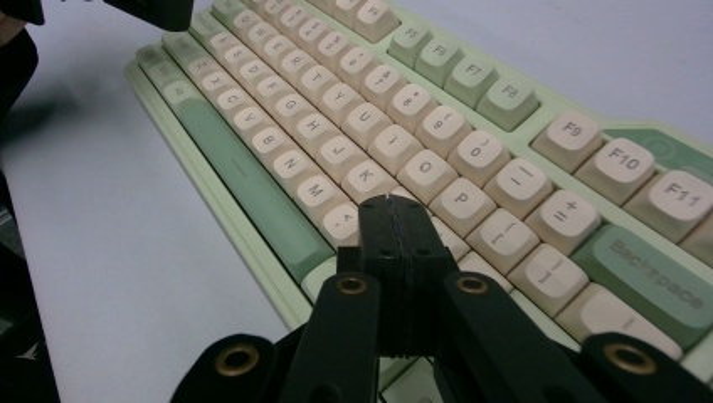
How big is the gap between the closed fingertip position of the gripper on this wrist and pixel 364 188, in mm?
33

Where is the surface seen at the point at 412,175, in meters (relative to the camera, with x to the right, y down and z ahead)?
(0.022, -0.010, 0.142)

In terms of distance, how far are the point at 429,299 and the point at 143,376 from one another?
0.452ft

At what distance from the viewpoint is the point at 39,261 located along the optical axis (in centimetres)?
19.0

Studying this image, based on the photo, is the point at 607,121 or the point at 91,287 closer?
the point at 607,121

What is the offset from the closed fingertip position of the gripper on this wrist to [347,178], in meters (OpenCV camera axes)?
(-0.012, -0.015, 0.035)

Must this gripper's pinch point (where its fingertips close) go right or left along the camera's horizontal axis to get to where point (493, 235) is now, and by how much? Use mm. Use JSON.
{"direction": "right", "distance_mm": 38}

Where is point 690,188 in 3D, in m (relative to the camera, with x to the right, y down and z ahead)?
(0.103, -0.004, 0.112)

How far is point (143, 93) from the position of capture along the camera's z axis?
21.1 cm

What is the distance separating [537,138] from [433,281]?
92mm

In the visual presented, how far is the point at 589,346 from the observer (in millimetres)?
56

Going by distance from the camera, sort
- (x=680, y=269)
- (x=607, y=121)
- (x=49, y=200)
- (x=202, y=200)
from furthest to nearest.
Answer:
(x=49, y=200)
(x=202, y=200)
(x=607, y=121)
(x=680, y=269)

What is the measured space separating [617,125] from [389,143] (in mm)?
87

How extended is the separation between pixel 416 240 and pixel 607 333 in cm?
3.8

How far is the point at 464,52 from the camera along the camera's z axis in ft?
0.532

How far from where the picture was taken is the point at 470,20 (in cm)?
22.7

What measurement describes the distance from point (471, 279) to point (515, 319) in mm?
13

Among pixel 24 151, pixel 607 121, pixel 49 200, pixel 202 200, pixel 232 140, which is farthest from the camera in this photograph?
pixel 24 151

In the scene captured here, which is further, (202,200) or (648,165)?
(202,200)

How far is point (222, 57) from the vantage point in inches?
8.08

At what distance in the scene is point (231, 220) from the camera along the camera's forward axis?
0.156m

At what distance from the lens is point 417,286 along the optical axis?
0.076 m

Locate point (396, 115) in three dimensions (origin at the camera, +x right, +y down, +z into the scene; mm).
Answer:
(17, -37, 158)

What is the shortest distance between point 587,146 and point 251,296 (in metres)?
0.145

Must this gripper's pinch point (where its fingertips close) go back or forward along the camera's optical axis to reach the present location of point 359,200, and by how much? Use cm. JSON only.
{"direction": "forward", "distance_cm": 3.3}

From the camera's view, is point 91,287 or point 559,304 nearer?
point 559,304

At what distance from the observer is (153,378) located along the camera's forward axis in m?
0.149
